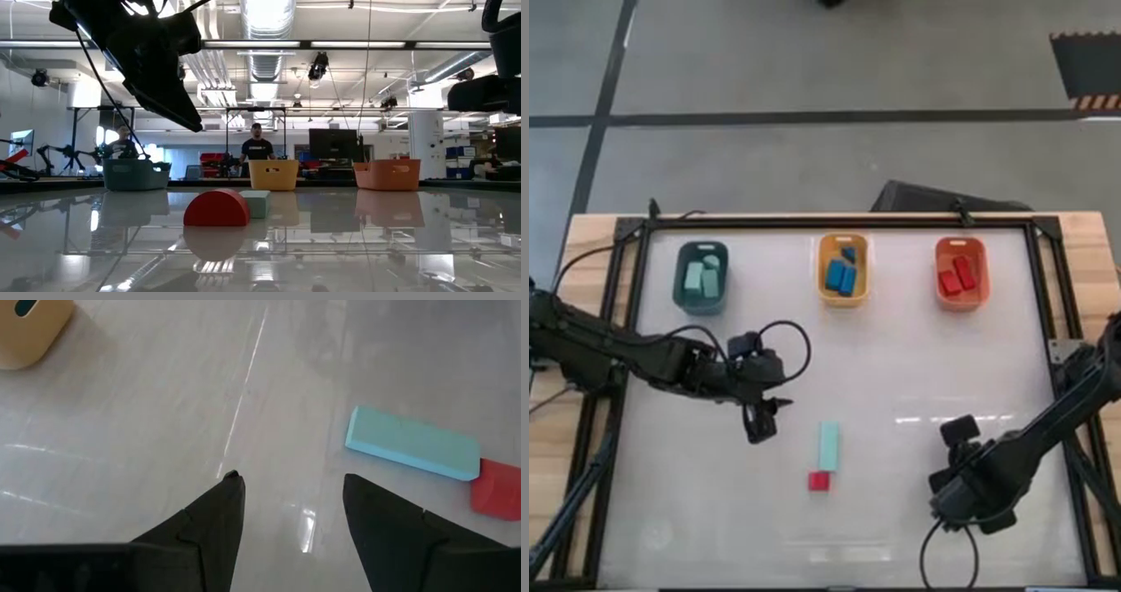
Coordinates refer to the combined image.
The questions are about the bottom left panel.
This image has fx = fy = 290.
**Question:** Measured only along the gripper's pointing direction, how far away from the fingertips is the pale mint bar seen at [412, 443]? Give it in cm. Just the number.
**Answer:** 8.9

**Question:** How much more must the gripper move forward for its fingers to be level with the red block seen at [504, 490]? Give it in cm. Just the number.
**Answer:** 6.6

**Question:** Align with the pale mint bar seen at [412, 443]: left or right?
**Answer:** right

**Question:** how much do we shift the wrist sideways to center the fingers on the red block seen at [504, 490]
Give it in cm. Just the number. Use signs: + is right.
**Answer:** 14.3

